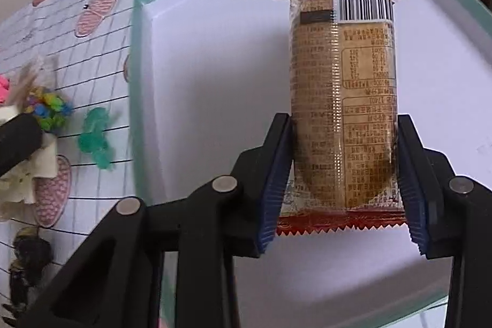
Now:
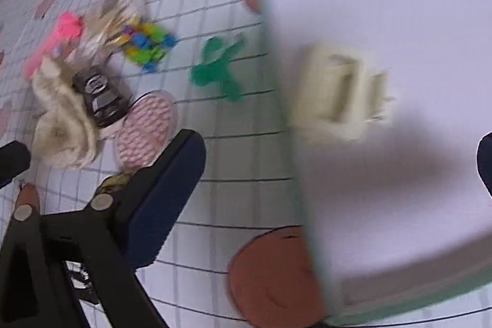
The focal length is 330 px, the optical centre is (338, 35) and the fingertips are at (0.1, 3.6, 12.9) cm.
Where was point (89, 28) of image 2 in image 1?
[10, 93]
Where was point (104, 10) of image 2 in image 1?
[20, 77]
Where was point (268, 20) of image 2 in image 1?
[133, 92]
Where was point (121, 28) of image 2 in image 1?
[29, 97]
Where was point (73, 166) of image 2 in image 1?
[3, 217]
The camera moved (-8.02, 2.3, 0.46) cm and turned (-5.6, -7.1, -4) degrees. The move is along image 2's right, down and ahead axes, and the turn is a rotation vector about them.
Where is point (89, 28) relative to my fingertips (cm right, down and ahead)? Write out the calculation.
In image 1: (10, 93)
Lens distortion: too large to triangulate
Estimated depth: about 24.6 cm
Right of the camera: about -23.4 cm
Down from the camera: about -0.7 cm
From the fingertips = (right, down, depth) - fingertips = (-23.4, -0.7, 24.6) - (0.1, 3.6, 12.9) = (-23.5, -4.3, 11.7) cm
Is that point where the fingertips would close? no
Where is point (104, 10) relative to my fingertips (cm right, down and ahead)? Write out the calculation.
In image 1: (20, 77)
Lens distortion: too large to triangulate
Estimated depth: about 25.5 cm
Right of the camera: about -22.2 cm
Down from the camera: about -2.4 cm
From the fingertips = (right, down, depth) - fingertips = (-22.2, -2.4, 25.5) - (0.1, 3.6, 12.9) = (-22.3, -6.0, 12.6) cm
Is that point where the fingertips would close? no
